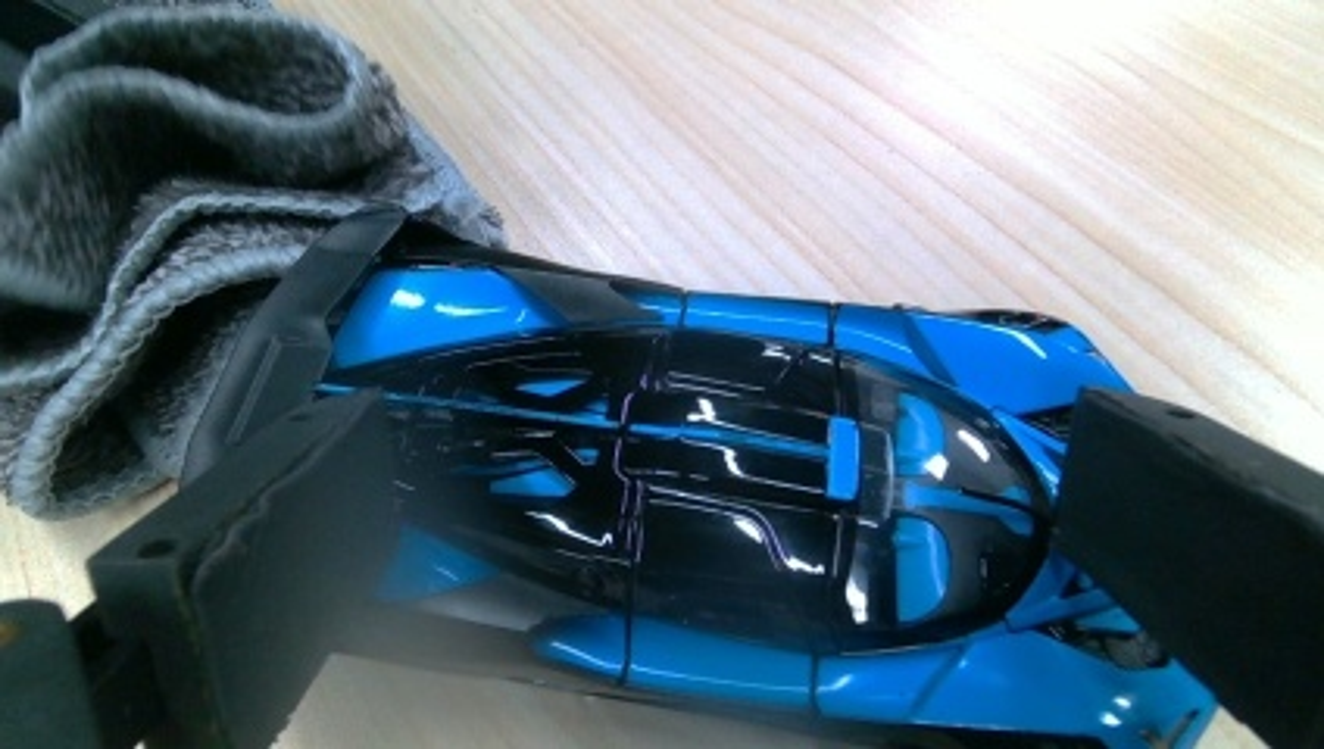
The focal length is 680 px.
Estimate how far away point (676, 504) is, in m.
0.089
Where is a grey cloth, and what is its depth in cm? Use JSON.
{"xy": [213, 132], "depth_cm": 11.5}
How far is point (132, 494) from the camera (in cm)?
12.3
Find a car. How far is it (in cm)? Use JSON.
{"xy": [722, 497], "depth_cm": 8.8}
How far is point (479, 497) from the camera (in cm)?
9.4
